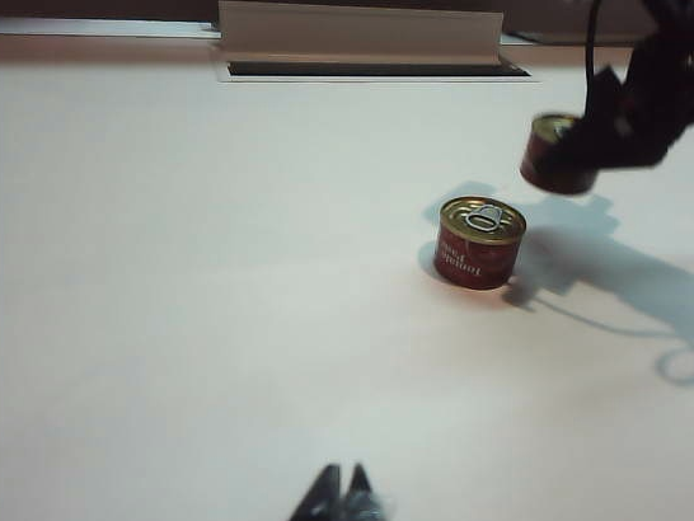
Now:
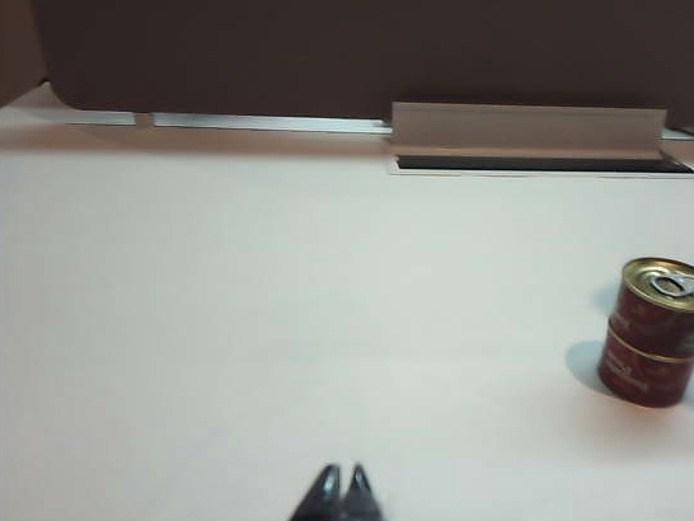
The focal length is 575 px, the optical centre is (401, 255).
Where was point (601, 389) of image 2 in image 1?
[442, 279]
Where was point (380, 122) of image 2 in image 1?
[208, 25]
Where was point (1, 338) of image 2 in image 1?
out of view
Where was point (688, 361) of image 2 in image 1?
[514, 244]
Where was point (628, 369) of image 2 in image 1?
[462, 257]
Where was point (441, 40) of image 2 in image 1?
out of view
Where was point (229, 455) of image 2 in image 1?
[33, 389]
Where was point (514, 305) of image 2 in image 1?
[355, 209]
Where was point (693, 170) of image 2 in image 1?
[529, 74]
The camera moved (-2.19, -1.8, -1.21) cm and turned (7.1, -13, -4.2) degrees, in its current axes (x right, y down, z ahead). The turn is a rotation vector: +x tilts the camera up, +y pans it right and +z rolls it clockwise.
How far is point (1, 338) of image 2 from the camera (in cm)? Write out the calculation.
Match in image 1: out of view, so can't triangulate
Depth ≈ 37.5 cm
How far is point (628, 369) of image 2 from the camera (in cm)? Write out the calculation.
Match in image 1: (462, 257)
Lens distortion: small
Corrected for the turn = (462, 257) rotated by (-7.1, 13, 4.2) degrees = (598, 341)
Parallax in x = 598 - 628 = -30 px
Pixels from centre = 598 - 401 = 197 px
Depth = (focal length * move right - pixels from centre * move ahead) / parallax = (575 * (-2.19) - 197 * (-1.21)) / (-30) = (-1259.25 - (-238.37)) / (-30) = -1020.88 / (-30) = 34.0 cm
